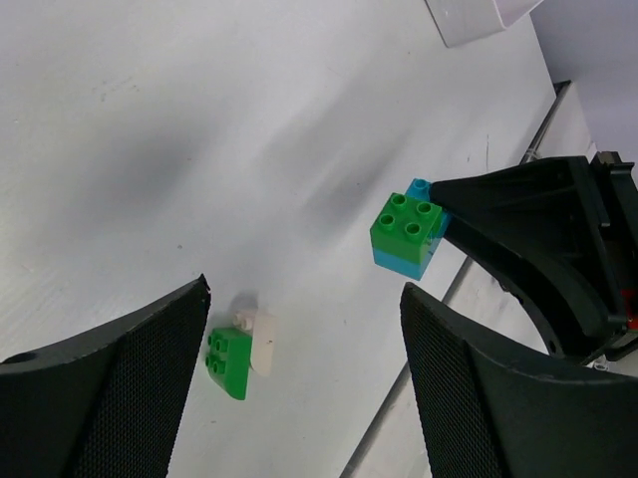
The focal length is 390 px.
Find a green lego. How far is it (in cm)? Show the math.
Pixel: (406, 226)
Endpoints: (395, 255), (415, 199)
Span in the image = √((415 - 395)² + (255 - 199)²) = 59 px
Real span ≈ 3.5 cm
Depth = focal length · real span / span in the image = 390 · 3.5 / 59 = 23.1 cm
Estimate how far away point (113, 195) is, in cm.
25.6
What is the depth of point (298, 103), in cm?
34.0
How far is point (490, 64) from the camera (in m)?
0.520
